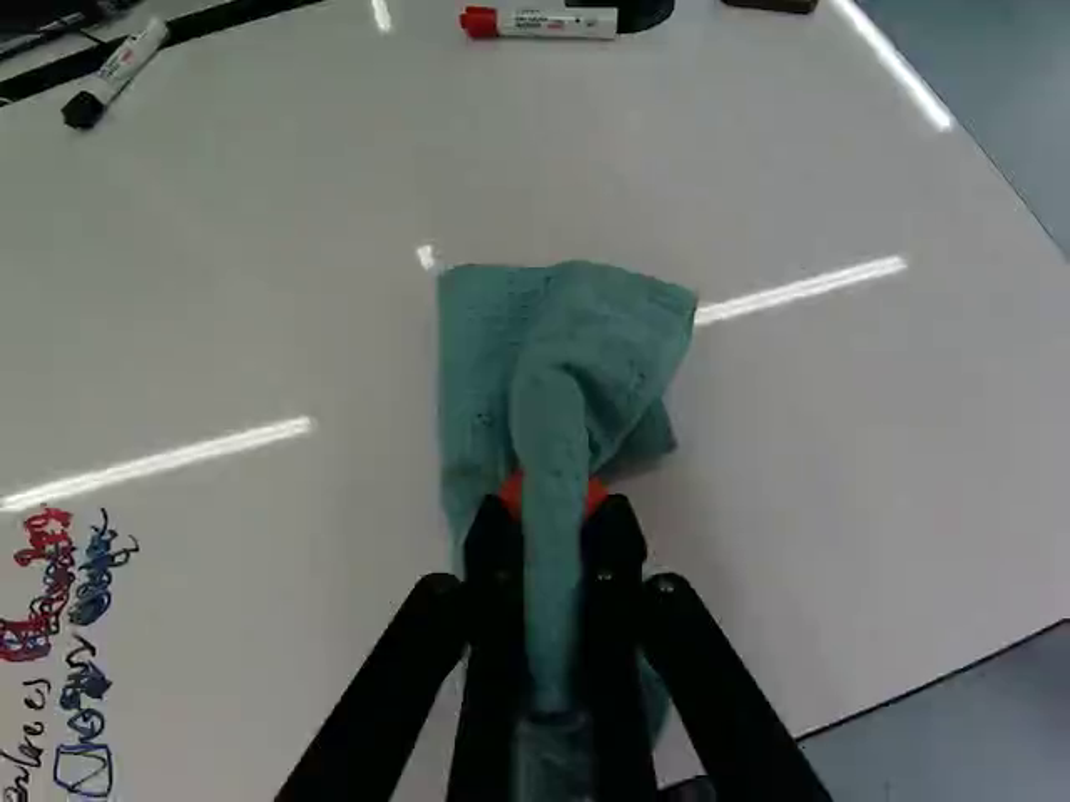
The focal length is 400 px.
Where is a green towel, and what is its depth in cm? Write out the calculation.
Location: (559, 358)
Edge pixels: (566, 263), (566, 710)
Apparent span = 710 - 263 = 447 px
Actual span ≈ 15.8 cm
Distance from the camera = focal length × actual span / apparent span = 400 × 15.8 / 447 = 14.1 cm
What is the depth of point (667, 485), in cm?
21.0
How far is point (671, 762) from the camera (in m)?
0.175
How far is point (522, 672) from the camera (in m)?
0.104
